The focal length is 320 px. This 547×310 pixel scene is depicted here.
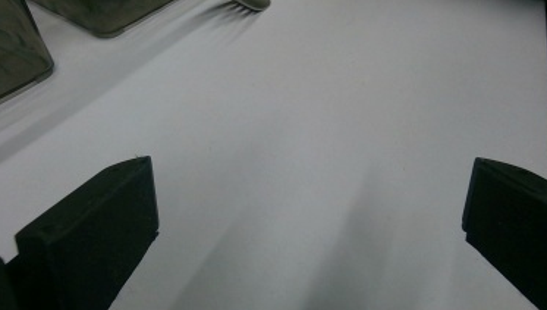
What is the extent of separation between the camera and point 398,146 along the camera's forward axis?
0.176m

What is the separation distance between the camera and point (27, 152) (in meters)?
0.145

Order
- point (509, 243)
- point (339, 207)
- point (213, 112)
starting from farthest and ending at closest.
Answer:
point (213, 112) > point (339, 207) > point (509, 243)

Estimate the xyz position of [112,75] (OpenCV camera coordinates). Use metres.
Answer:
(-0.090, -0.044, 0.179)

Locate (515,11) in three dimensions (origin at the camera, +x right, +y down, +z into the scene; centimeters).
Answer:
(23.6, -14.0, 29.8)

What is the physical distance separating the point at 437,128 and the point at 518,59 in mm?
130

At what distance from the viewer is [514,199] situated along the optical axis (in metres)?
0.068

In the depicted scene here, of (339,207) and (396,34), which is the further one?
(396,34)

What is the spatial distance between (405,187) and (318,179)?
45 mm

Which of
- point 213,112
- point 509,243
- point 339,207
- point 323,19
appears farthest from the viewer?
point 323,19

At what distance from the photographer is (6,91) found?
15.6cm

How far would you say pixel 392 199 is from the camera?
0.156m

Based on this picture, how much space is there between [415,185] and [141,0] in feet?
0.642

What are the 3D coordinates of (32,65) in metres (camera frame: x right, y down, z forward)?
(-0.120, -0.045, 0.160)

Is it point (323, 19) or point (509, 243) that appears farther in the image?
point (323, 19)

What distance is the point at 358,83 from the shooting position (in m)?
0.203

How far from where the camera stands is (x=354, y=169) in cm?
16.3

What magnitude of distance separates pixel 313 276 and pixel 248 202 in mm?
42

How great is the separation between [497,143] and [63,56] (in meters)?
0.261

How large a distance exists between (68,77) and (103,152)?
5.7cm

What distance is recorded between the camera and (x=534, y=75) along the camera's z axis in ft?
0.777

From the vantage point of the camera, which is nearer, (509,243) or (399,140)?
(509,243)

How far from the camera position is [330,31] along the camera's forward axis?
0.765 ft
